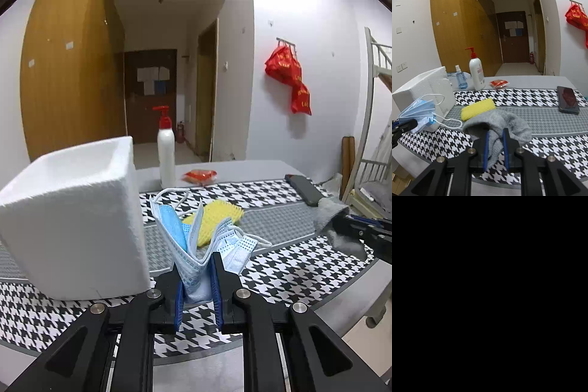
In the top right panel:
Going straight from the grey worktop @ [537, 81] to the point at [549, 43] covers 1.44 m.
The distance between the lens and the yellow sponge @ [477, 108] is 0.32 m.
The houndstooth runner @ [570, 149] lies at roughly 0.16 m from the camera.
